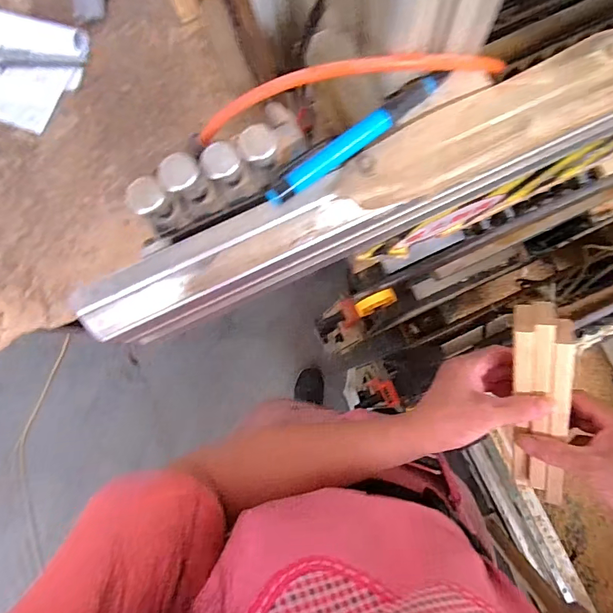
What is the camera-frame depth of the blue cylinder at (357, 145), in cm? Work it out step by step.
Opposite edges: (270, 201), (445, 73)
Physical size parallel to the image plane ≈ 12.1 cm
Size in pixels = sqrt((445 - 270)^2 + (201 - 73)^2) = 217 px
Focal length ≈ 410 px
Depth = focal length * physical size / size in pixels = 410 * 12.1 / 217 = 22.9 cm
